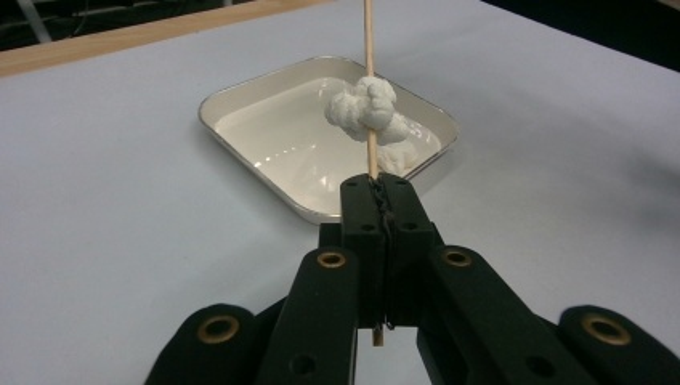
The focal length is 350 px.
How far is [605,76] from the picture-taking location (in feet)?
1.26

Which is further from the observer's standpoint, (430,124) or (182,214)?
(430,124)

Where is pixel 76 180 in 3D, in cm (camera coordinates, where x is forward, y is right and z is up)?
(21.7, -16.6, 0.8)

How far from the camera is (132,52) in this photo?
33.0 cm

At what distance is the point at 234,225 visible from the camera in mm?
205

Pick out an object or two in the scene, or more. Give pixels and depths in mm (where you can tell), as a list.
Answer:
- lumpy white soft mass (364, 113): 138 mm
- thin wooden skewer (369, 48)

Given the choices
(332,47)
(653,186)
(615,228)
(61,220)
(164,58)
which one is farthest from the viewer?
(332,47)

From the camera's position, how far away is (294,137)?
26.1cm

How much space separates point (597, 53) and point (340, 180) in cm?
40.5

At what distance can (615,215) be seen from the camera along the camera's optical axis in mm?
238

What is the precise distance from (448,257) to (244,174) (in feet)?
0.60

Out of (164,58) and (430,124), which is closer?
(430,124)

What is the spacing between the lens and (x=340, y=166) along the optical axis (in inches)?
9.63

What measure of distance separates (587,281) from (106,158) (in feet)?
1.02

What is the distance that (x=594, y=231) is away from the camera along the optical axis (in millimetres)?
226

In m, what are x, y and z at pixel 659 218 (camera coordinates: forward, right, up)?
(0.239, 0.221, -0.018)

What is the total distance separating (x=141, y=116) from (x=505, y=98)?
0.32 metres

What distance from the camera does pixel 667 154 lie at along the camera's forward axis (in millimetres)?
292
